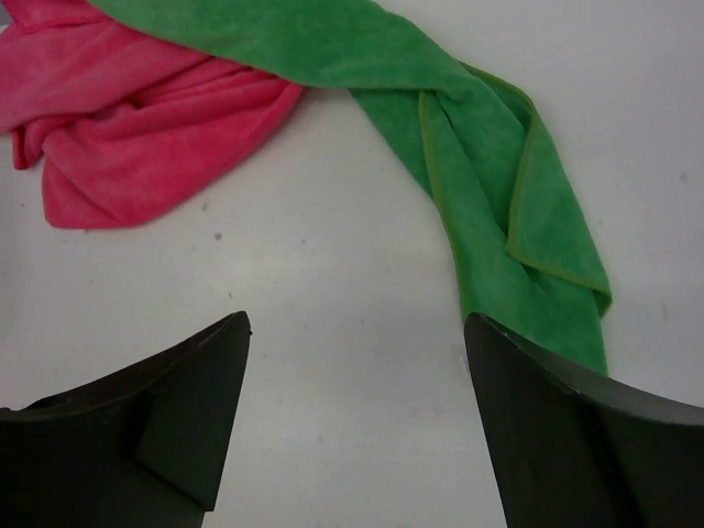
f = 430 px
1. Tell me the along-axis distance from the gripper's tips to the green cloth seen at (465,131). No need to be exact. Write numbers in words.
Sixteen centimetres.
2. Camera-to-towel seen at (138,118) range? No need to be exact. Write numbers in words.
Thirty-three centimetres.
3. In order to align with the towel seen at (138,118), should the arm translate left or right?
Left.
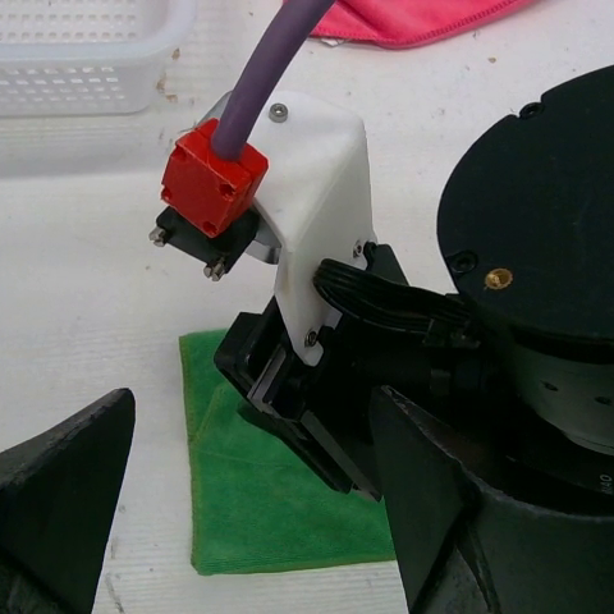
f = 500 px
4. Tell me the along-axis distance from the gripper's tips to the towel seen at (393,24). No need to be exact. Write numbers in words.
Thirty-five centimetres.
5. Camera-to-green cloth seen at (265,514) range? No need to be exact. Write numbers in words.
Thirty-one centimetres.
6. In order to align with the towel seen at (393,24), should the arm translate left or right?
Right.
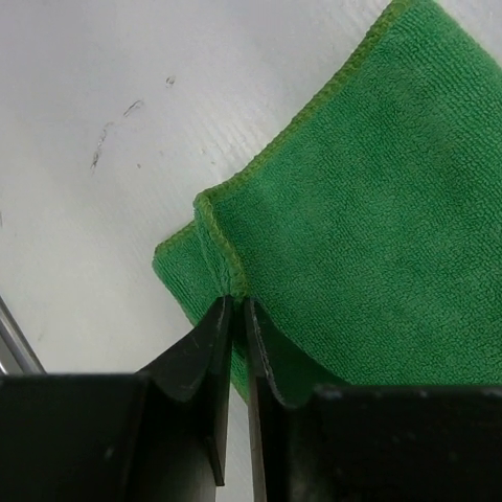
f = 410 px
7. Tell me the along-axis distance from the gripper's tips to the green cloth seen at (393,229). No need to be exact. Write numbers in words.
Two centimetres.
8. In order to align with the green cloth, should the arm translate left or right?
Right.
